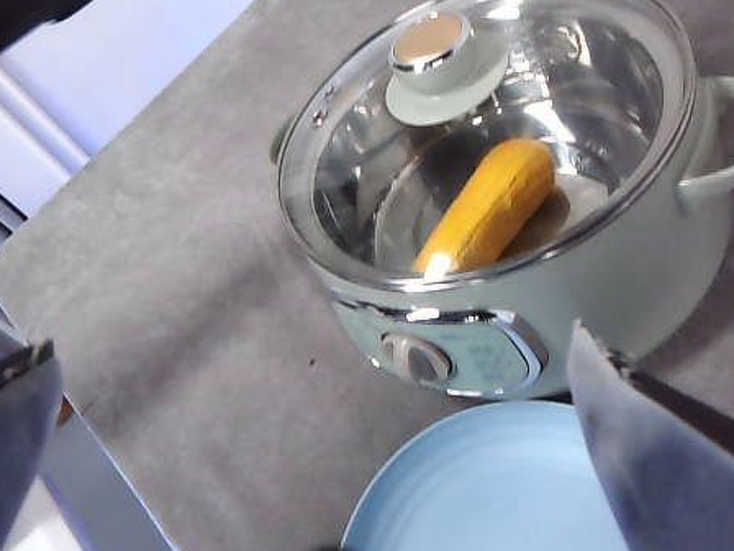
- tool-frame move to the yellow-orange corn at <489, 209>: right: 0.098 meters; down: 0.079 meters; forward: 0.287 meters
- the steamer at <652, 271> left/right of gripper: right
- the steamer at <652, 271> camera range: 0.368 meters
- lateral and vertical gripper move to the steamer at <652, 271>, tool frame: right: 0.165 meters; down: 0.086 meters
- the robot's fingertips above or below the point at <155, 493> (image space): above
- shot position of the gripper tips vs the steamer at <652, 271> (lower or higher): lower
